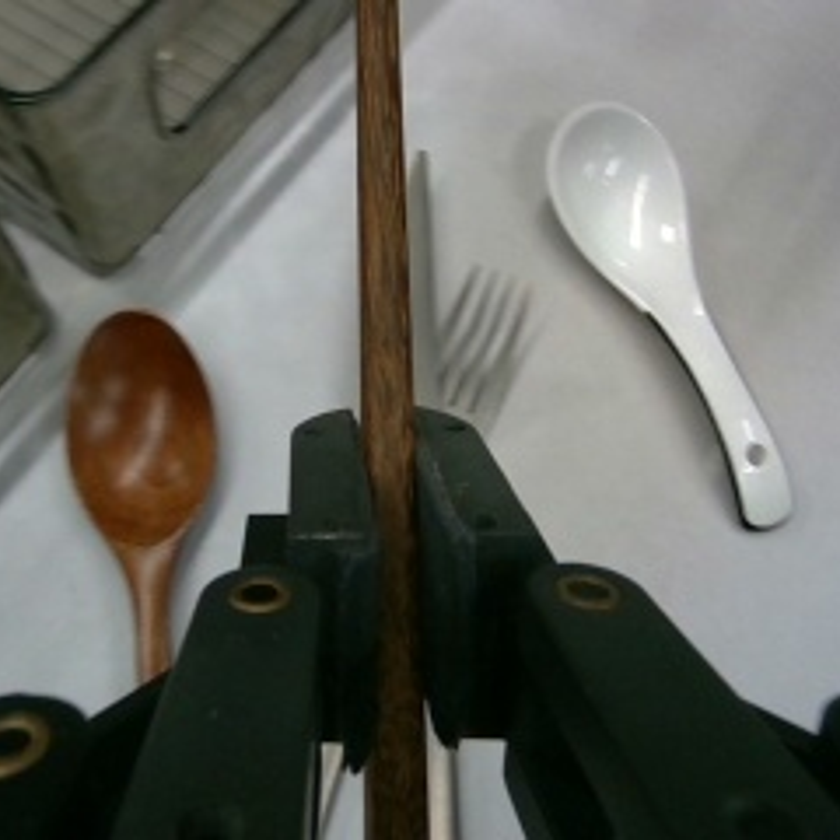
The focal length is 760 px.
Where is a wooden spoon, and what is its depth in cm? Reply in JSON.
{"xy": [141, 428], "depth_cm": 20.2}
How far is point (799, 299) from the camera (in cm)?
23.9
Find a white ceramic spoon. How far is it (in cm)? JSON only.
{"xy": [617, 187], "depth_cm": 24.5}
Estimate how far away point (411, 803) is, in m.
0.082
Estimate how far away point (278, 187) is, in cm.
24.9
